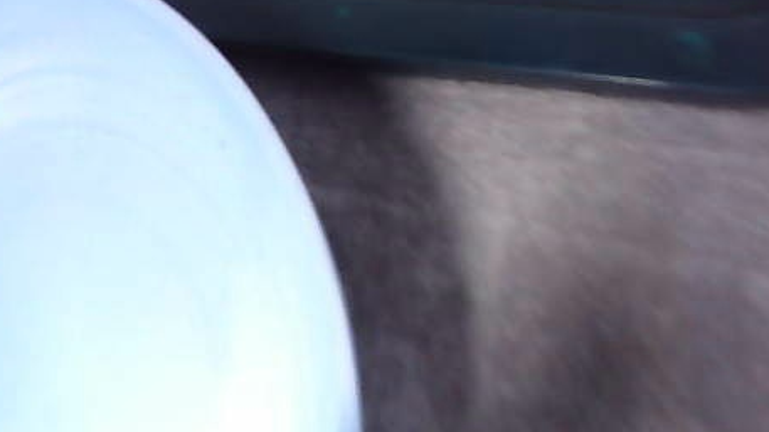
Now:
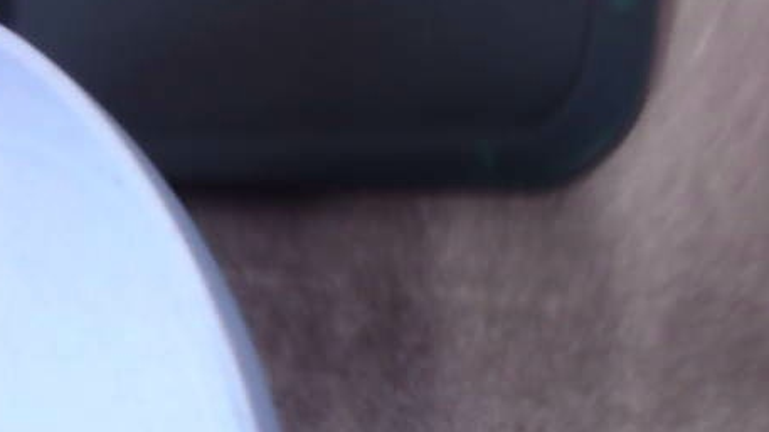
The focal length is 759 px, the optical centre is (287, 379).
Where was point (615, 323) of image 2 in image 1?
out of view
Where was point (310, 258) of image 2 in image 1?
[392, 170]
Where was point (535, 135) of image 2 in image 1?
out of view
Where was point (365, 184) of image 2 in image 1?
[492, 65]
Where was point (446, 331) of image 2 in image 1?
[587, 304]
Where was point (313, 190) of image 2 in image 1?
[409, 69]
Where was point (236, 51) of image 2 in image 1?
out of view
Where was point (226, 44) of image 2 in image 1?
out of view
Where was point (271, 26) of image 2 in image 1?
out of view
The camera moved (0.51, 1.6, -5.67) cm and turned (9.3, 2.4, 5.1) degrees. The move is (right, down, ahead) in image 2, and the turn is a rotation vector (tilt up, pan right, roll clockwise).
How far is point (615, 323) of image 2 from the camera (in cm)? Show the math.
Match in image 1: out of view, so can't triangulate
Estimated depth ≈ 16.7 cm
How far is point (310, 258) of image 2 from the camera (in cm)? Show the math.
Match in image 1: (392, 170)
Lens distortion: small
Corrected for the turn = (392, 170) rotated by (-9.3, -2.4, -5.1) degrees = (344, 292)
Disparity in x = 344 - 310 = 34 px
Pixels from centre = 344 - 287 = 57 px
Depth = (focal length × move right - pixels from centre × move ahead) / disparity = (759 × 0.51 - 57 × (-5.67)) / 34 = (387.09 - (-323.19)) / 34 = 710.28 / 34 = 20.9 cm
